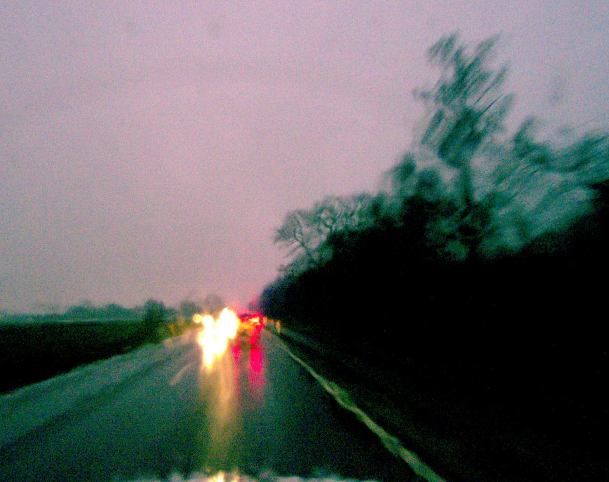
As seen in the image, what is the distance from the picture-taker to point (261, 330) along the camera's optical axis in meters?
23.4

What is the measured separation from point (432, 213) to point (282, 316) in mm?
20838

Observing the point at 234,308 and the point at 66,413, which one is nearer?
the point at 66,413

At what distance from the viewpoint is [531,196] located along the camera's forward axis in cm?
1891

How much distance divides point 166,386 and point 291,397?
278 centimetres

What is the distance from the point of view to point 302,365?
41.7 ft

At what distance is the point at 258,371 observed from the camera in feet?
75.2

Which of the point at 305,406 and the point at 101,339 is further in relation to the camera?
the point at 101,339

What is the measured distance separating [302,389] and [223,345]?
50.5ft

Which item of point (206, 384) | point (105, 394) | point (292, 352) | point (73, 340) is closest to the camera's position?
point (105, 394)

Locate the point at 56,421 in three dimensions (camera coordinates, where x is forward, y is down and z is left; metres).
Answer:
(5.88, 2.64, 3.71)

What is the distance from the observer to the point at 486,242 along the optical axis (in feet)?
63.3

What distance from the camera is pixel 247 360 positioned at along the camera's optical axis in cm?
2300

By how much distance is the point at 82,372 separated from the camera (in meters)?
11.8

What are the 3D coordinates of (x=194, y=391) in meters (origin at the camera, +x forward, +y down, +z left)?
(7.90, 2.80, 2.08)

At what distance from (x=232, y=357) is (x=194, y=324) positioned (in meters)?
26.9

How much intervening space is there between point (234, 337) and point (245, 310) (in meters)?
1.58

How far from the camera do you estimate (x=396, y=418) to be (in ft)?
21.7

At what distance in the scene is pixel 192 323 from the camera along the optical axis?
48.1 meters

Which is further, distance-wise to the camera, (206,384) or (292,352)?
(292,352)

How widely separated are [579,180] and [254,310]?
15433 mm

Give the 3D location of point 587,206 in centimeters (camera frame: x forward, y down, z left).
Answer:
(1215, -73, -680)

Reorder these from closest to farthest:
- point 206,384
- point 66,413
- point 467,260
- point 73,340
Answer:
point 66,413
point 206,384
point 467,260
point 73,340
